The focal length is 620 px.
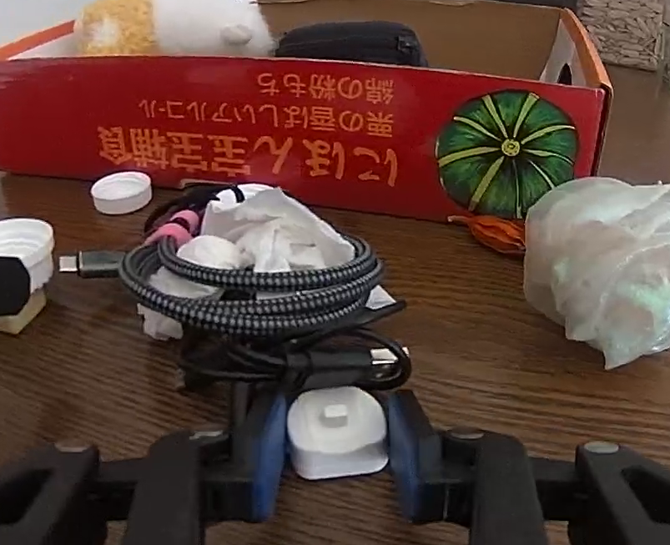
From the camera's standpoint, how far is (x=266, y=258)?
0.182m

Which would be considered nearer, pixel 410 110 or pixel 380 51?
pixel 410 110

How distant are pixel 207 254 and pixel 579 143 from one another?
6.04 inches

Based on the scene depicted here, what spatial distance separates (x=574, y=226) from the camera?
7.14 inches

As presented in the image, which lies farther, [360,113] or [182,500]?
[360,113]

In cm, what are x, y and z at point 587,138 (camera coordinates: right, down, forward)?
(10.2, -5.4, 23.3)

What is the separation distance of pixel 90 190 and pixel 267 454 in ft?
0.820

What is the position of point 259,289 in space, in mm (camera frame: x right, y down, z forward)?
(-20, 5, 167)

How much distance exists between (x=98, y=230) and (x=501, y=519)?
0.247 m

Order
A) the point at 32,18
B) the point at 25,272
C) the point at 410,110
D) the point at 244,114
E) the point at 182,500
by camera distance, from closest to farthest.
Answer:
the point at 182,500 → the point at 25,272 → the point at 410,110 → the point at 244,114 → the point at 32,18

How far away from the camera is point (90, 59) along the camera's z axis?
272 mm

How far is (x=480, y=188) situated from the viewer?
0.848 ft

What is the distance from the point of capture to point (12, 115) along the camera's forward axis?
30.6 cm

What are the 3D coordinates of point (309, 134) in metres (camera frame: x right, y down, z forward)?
(-0.011, -0.060, 0.266)

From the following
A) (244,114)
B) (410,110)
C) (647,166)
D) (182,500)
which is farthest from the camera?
(647,166)

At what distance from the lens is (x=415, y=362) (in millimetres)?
200

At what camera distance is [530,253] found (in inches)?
8.01

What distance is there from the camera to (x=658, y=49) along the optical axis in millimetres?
539

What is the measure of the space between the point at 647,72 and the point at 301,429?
568mm

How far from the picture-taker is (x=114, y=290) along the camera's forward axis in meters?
0.235

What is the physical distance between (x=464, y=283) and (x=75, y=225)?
18.2cm

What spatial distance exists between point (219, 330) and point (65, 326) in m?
0.091

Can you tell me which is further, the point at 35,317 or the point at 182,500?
the point at 35,317
